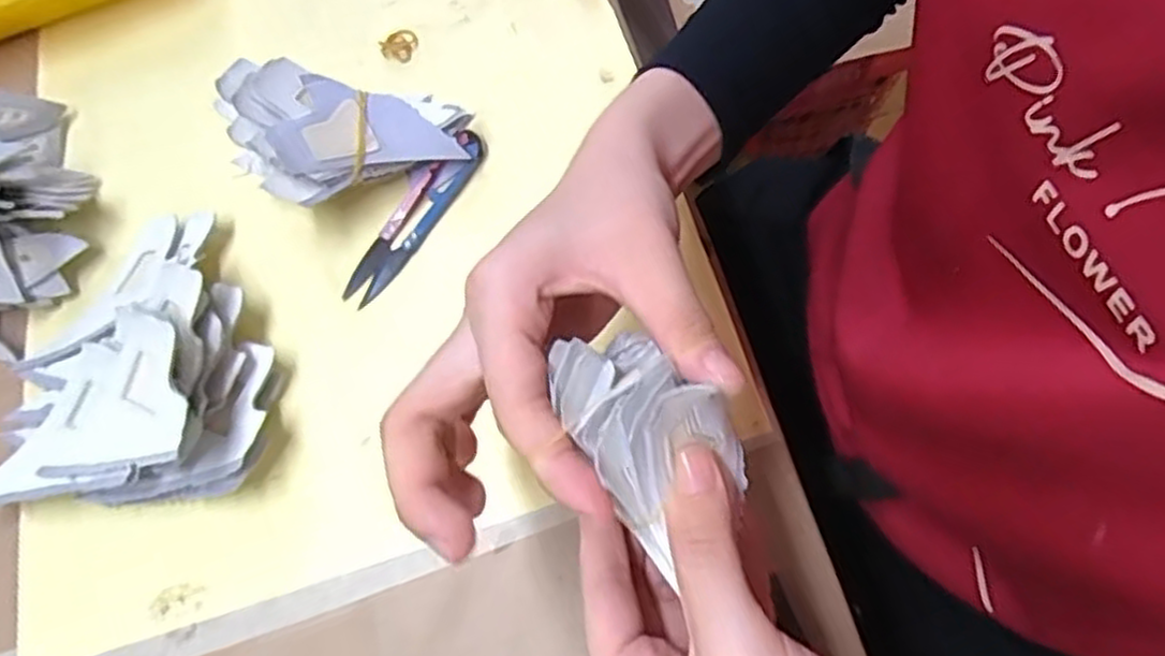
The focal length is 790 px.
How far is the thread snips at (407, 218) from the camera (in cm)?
38.8
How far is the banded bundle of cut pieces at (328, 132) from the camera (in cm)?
37.2
